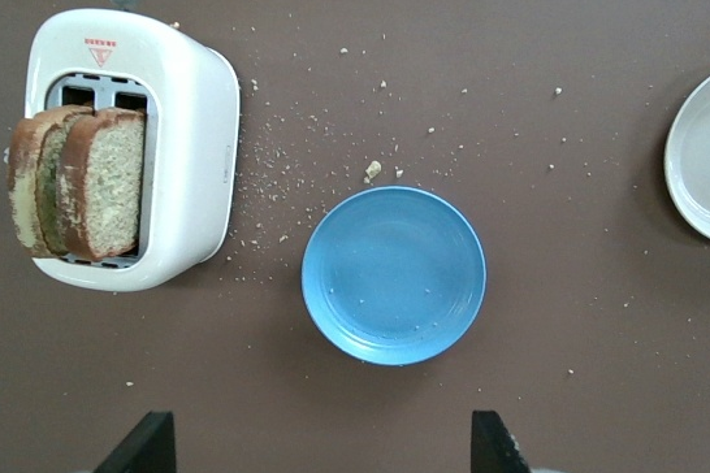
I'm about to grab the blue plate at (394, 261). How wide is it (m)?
0.196 metres or so.
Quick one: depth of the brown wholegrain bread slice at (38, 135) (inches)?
Roughly 12.9 inches from the viewpoint.
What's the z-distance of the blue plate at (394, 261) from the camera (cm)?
Depth: 55.7 centimetres.
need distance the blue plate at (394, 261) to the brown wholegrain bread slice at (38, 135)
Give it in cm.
roughly 35.3 centimetres
